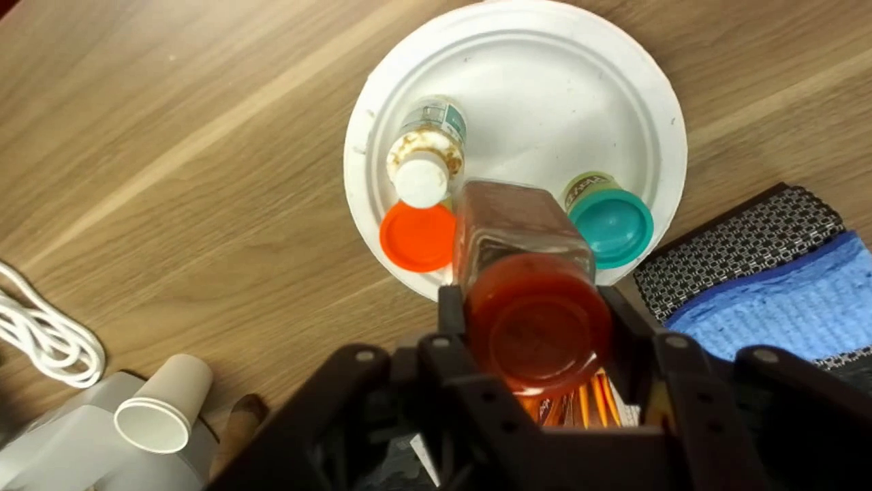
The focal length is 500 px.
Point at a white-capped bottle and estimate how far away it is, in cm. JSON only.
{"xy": [425, 155], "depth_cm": 24.5}
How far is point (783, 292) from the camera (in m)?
0.282
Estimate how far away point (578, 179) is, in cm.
33.5
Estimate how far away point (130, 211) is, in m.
0.385
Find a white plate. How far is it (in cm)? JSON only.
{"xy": [558, 86], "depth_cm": 31.0}
